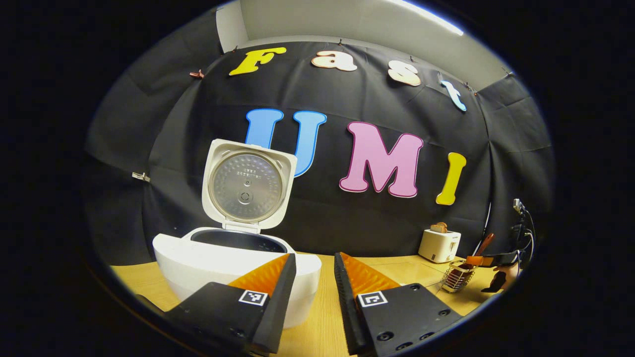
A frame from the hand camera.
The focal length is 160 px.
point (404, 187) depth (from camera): 58.7 centimeters.
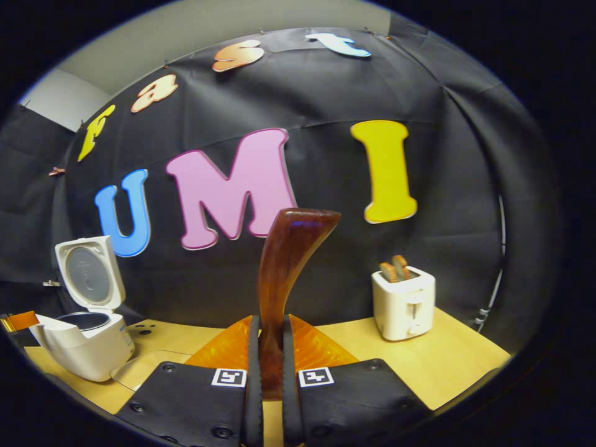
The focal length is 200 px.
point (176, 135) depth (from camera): 47.0 centimeters.
